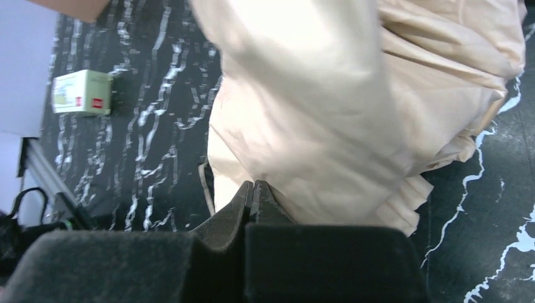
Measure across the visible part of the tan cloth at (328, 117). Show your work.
Actual size ≈ 14.9 cm
Edges: (211, 117), (492, 117)
Apparent size = 492 - 211 = 281 px
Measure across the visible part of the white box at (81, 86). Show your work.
Actual size ≈ 5.7 cm
Edges: (80, 113), (82, 70)
Apparent size = sqrt((82 - 80)^2 + (113 - 70)^2) = 43 px
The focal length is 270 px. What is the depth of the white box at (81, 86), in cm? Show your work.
Distance = focal length * actual size / apparent size = 270 * 5.7 / 43 = 35.8 cm
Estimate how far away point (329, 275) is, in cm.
3.0
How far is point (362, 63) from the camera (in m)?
0.094
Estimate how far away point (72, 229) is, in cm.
42.0
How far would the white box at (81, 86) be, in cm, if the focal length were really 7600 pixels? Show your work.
Distance = focal length * actual size / apparent size = 7600 * 5.7 / 43 = 1007.4 cm
